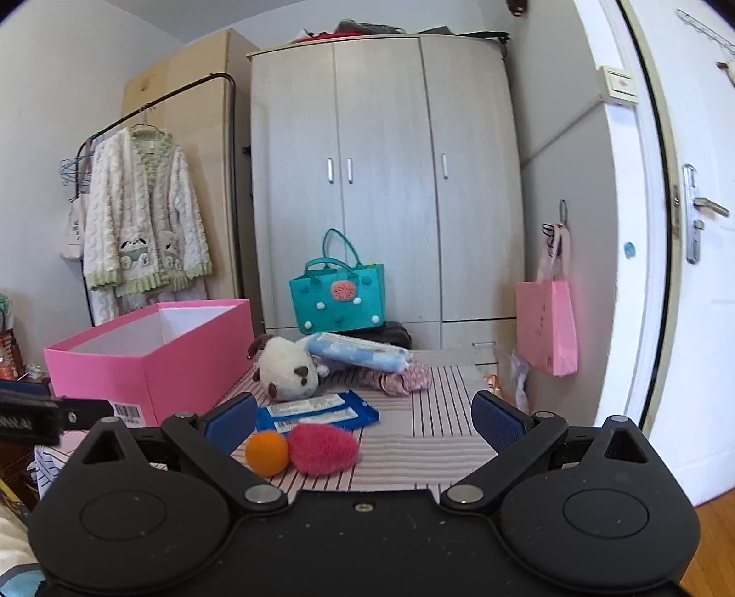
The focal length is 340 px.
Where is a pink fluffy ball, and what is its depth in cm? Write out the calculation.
Position in the image: (320, 450)
Edges: (289, 449), (359, 449)
Apparent span = 359 - 289 = 70 px
Actual span ≈ 6.2 cm
Depth = focal length · actual span / apparent span = 340 · 6.2 / 70 = 30.1 cm
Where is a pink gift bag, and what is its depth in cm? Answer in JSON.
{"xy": [547, 334], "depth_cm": 88.3}
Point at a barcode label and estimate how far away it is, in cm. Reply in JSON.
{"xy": [131, 413], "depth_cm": 29.2}
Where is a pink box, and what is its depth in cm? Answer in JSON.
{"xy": [161, 359], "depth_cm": 30.8}
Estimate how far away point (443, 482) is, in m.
0.267
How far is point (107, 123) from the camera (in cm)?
128.1
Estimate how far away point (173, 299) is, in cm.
135.7
